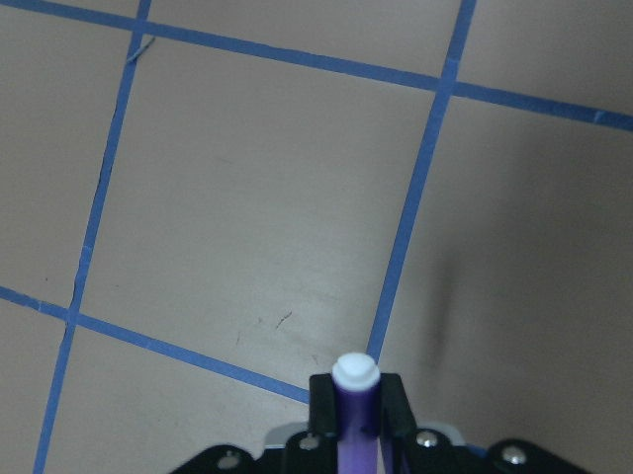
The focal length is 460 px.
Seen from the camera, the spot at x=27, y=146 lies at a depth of 15.1 inches.
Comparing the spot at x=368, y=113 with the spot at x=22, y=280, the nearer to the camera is the spot at x=368, y=113.
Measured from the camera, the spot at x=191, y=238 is 14.0 inches away.
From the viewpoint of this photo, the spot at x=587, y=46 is 11.9 inches away.
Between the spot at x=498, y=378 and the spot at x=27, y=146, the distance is 16.3 inches.
